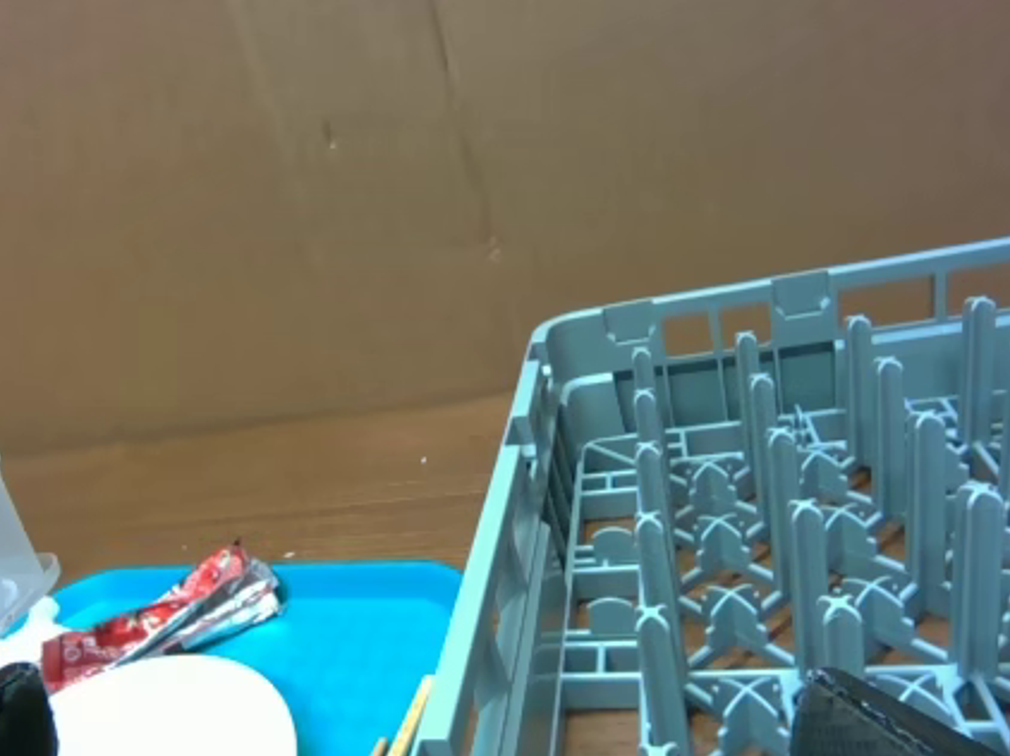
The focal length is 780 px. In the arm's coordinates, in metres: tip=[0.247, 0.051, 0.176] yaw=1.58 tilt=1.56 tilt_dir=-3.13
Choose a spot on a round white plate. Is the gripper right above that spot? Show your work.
Round white plate: at (178, 740)
Going straight down, the gripper lands: below the image
Offset right in the image ≈ -0.162 m
Offset up in the image ≈ 0.191 m
Image right, in the arm's axes = (cos(yaw), sin(yaw)) = (cos(1.58), sin(1.58)) = (-0.009, 1.000)
Image up, in the arm's axes = (-sin(yaw), cos(yaw)) = (-1.000, -0.009)
Move = offset right · image right + offset up · image up = -0.162 · (-0.009, 1.000) + 0.191 · (-1.000, -0.009) = (-0.190, -0.164) m
Goal = tip + move = (0.247, 0.051) + (-0.190, -0.164) = (0.057, -0.113) m
Length of the move = √((-0.190)² + (-0.164)²) = 0.251 m
Lined up (within 0.02 m)? 0.251 ≥ 0.02, so no
